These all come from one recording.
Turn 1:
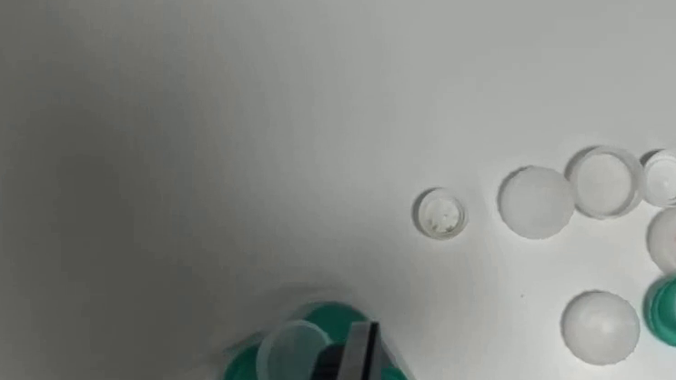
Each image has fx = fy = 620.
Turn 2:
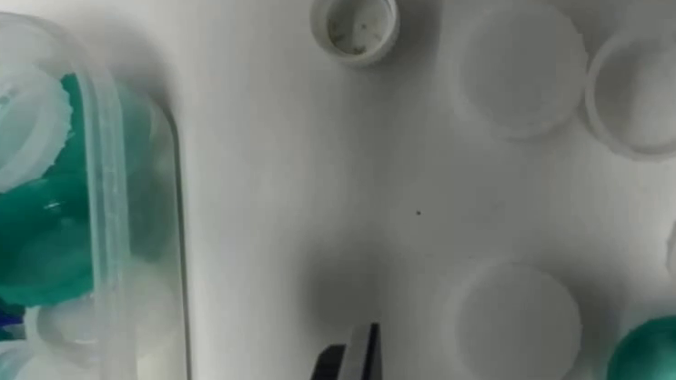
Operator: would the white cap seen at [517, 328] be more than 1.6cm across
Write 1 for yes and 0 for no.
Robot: 1
